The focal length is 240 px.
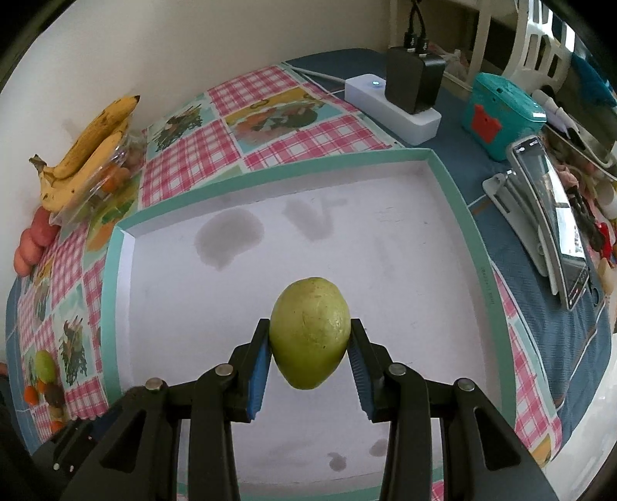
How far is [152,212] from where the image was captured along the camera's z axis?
0.176 meters

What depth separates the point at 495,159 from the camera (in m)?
0.183

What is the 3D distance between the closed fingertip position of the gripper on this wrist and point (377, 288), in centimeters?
5.6

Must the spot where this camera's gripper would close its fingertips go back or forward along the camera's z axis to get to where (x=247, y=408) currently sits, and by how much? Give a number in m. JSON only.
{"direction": "back", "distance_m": 0.067}

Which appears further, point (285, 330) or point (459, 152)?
point (459, 152)

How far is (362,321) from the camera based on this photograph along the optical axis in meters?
0.148

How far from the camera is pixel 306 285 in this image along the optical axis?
0.103 metres

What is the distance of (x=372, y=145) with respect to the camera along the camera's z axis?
0.193 m

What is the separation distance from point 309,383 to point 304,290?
4.2 cm

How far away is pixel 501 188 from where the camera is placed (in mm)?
164

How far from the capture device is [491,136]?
16.9 centimetres

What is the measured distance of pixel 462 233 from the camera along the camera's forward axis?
154mm

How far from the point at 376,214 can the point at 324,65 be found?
1.020 feet

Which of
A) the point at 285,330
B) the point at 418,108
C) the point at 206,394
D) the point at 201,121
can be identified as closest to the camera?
the point at 206,394

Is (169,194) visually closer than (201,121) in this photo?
Yes

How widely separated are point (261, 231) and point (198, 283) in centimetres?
6.5

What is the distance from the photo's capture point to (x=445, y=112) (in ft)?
0.724

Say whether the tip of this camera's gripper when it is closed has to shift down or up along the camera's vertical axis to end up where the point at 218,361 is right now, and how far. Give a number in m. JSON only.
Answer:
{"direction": "down", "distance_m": 0.031}

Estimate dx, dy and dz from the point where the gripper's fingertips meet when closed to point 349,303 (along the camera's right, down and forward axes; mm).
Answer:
(26, -11, 23)

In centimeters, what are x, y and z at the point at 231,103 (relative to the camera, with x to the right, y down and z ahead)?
(-10.9, -23.1, 26.8)

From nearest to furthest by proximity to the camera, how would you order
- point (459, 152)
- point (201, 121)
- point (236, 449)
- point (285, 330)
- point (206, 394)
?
point (206, 394)
point (285, 330)
point (236, 449)
point (459, 152)
point (201, 121)

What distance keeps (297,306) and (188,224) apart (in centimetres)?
14.7

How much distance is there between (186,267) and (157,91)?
33.6cm

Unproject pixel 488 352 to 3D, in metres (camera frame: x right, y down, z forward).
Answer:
(0.129, 0.063, 0.124)

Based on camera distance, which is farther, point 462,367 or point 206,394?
point 462,367

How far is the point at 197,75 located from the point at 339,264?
15.39 inches

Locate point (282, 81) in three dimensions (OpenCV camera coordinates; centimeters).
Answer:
(-3.7, -26.9, 26.9)
